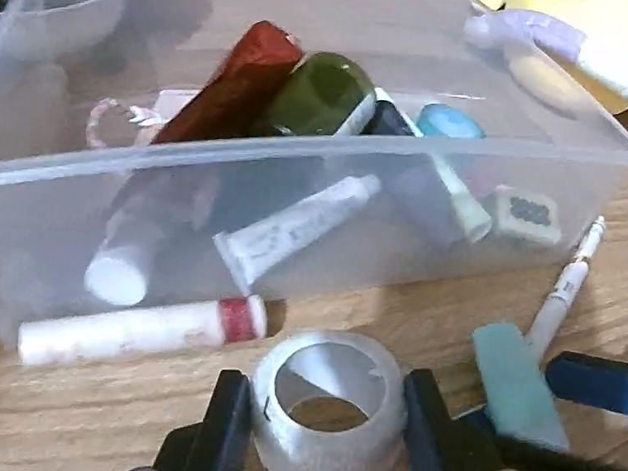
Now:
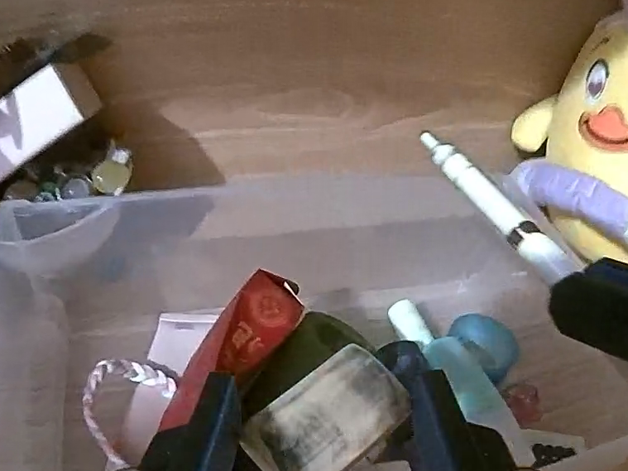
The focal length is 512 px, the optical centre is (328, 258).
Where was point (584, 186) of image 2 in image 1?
[540, 21]
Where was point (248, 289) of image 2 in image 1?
[254, 30]
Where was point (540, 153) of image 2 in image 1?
[500, 8]
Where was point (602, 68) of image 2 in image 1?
out of view
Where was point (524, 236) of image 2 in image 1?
moved
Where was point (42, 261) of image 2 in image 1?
[54, 35]
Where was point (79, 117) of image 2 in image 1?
out of view
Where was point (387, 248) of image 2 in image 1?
[367, 47]
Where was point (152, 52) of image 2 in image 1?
out of view
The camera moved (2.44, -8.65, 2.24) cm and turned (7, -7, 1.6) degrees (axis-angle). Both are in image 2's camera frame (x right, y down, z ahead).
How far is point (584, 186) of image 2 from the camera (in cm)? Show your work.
Same point in image 1: (540, 21)
Lens distortion: too large to triangulate
Depth by eye ≈ 27.1 cm
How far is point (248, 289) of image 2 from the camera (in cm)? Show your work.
Same point in image 1: (254, 30)
Lens distortion: too large to triangulate
Depth by eye ≈ 19.7 cm
